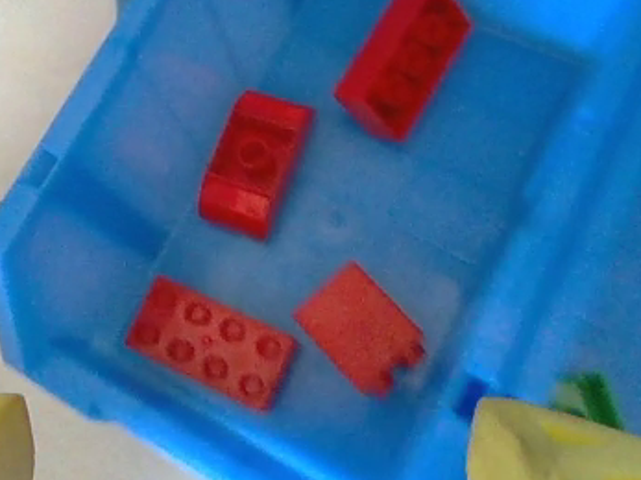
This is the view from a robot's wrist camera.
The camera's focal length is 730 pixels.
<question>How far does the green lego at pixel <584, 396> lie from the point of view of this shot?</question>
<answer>27.4 cm</answer>
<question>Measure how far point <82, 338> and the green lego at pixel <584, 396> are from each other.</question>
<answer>18.9 cm</answer>
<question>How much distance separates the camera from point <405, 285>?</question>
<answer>30.8 cm</answer>
